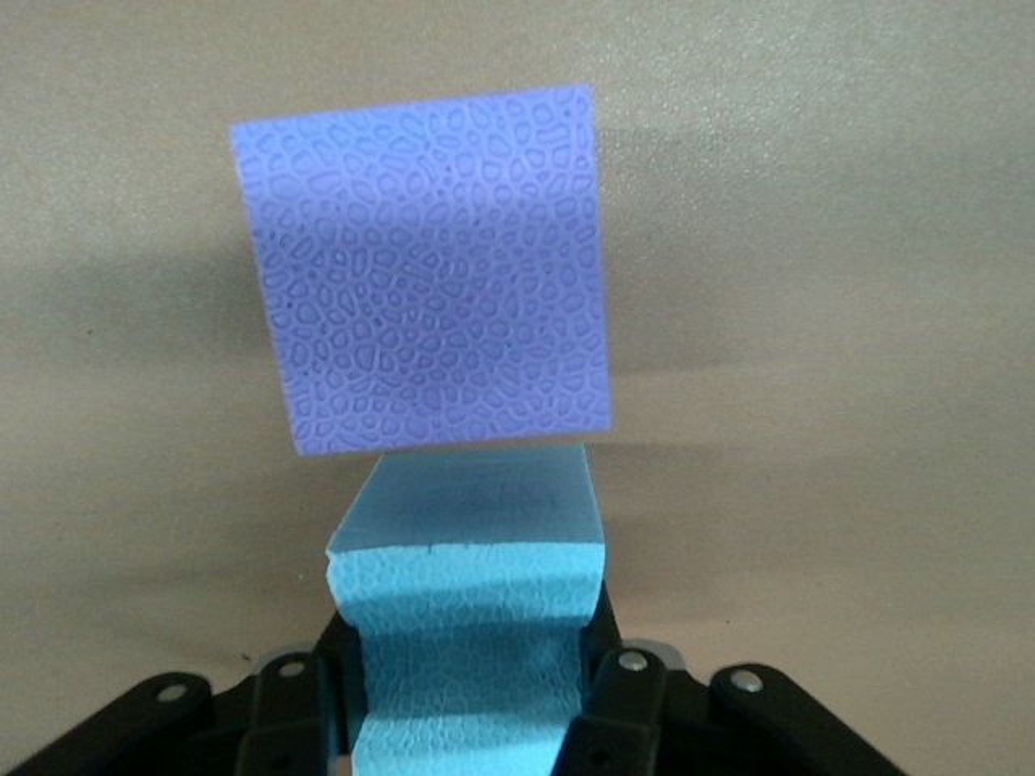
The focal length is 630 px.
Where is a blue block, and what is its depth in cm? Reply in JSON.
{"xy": [464, 573], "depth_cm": 13.1}
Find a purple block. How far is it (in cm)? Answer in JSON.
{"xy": [426, 238], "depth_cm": 10.7}
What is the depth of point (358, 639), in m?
0.138
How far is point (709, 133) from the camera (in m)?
0.158
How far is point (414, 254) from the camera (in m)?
0.108
